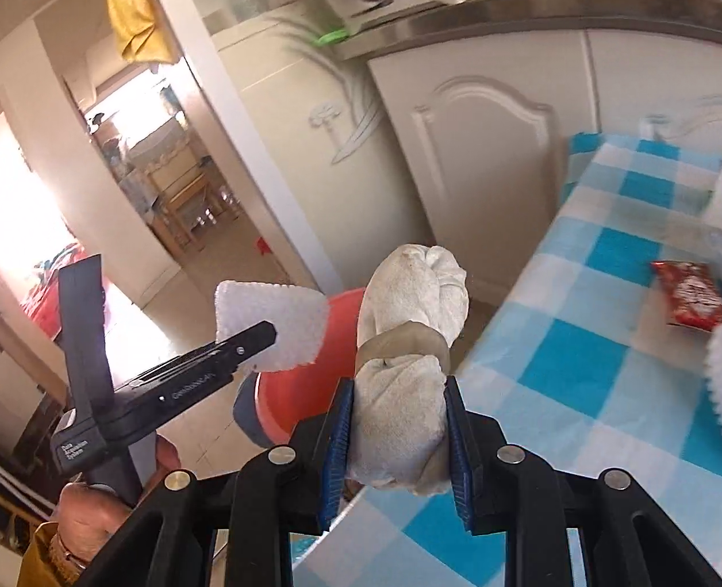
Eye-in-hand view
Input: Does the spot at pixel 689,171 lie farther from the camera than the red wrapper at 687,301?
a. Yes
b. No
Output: a. Yes
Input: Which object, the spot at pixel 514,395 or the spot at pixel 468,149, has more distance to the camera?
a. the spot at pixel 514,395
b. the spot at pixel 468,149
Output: b. the spot at pixel 468,149
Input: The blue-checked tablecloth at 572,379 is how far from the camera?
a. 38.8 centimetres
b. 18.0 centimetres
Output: b. 18.0 centimetres
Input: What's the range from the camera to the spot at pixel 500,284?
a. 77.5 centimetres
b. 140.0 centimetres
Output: a. 77.5 centimetres
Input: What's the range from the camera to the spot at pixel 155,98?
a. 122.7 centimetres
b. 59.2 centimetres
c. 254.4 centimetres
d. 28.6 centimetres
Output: c. 254.4 centimetres
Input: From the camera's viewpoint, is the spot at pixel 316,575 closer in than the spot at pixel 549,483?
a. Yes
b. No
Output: b. No
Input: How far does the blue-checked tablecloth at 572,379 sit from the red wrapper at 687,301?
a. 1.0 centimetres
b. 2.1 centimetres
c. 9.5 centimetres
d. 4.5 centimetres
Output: c. 9.5 centimetres
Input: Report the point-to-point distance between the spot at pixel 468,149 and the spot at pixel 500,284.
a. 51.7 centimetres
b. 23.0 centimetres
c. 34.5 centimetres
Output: c. 34.5 centimetres
